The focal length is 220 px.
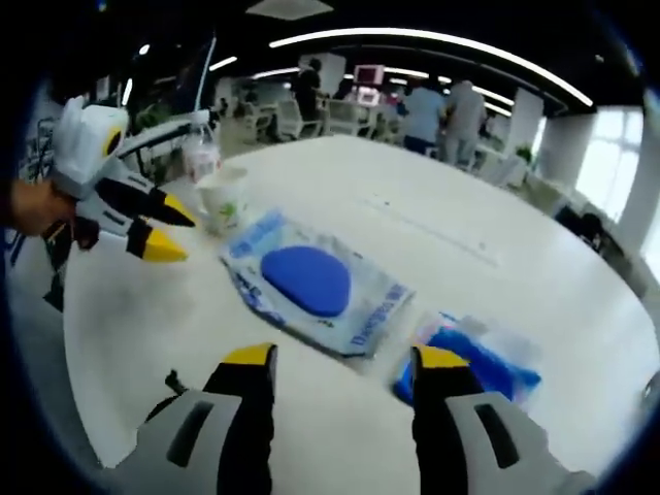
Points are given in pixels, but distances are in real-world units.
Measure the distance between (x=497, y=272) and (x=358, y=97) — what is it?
3346 millimetres

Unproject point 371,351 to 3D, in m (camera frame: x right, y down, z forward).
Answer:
(0.025, 0.077, 0.156)

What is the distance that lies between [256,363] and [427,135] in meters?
2.648

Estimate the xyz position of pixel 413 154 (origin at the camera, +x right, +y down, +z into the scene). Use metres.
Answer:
(0.309, -0.410, 0.821)

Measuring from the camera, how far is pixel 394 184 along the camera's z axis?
19.57 inches

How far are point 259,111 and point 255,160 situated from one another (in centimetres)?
390.4

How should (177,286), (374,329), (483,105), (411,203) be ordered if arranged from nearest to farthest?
(374,329), (177,286), (411,203), (483,105)

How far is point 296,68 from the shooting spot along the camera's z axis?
3.575 meters

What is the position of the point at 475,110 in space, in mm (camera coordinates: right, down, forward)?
(1468, -1516, 1649)

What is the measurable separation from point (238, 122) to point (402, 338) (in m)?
5.094

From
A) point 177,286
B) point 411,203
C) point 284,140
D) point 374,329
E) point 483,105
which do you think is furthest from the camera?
point 284,140

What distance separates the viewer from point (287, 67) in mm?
3561

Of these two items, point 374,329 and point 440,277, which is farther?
point 440,277

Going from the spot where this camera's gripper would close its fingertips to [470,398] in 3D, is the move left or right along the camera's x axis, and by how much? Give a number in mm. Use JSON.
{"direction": "right", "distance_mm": 34}

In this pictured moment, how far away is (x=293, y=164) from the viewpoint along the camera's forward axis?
21.40 inches

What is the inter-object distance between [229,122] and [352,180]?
4.905 meters

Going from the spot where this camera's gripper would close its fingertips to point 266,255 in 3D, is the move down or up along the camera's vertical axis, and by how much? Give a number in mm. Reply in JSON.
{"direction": "up", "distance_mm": 51}

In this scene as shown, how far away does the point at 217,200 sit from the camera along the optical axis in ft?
0.788

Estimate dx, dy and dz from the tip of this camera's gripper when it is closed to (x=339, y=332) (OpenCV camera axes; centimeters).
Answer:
(-1.1, 1.6, 5.4)

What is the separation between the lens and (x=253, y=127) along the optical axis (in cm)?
356.4

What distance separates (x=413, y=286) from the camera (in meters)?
0.247

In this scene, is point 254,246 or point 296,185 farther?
point 296,185

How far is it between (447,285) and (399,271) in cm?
6.6

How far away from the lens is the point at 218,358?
15.5 cm

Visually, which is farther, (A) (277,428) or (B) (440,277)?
(B) (440,277)

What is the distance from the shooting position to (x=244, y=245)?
0.255m

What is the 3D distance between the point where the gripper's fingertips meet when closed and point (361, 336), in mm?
49
